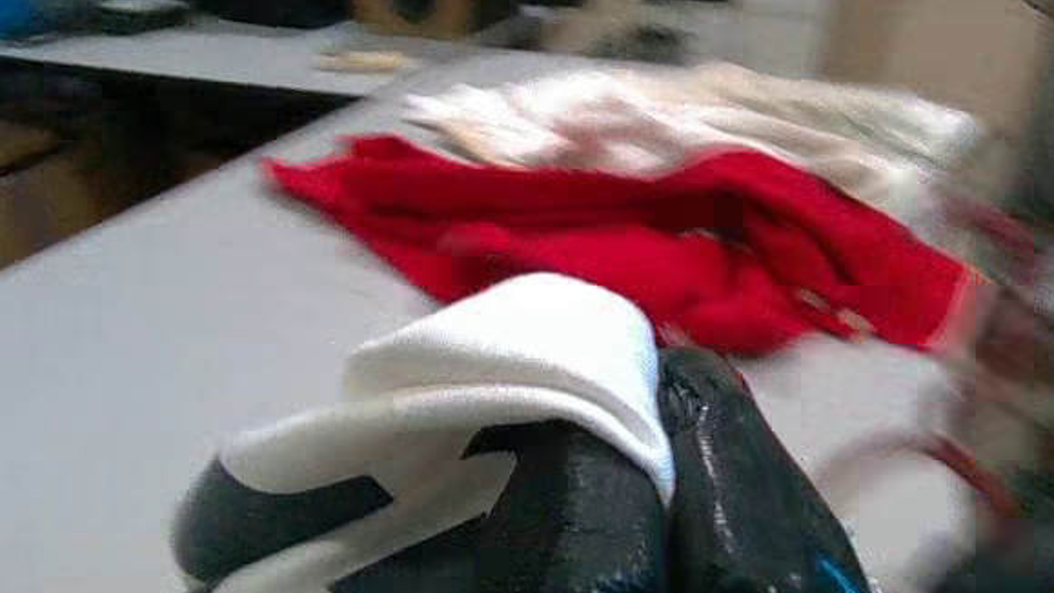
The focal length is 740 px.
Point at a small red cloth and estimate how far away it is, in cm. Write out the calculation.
Position in the image: (743, 255)
Edge pixels: (360, 237), (955, 261)
Size in the image = √((955 − 360)² + (261 − 237)²) = 595 px
Real size ≈ 47.2 cm
Depth = focal length × real size ÷ size in the image = 740 × 47.2 ÷ 595 = 58.7 cm
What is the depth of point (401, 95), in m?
0.93
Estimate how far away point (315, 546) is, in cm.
10.0
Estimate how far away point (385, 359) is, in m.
0.09
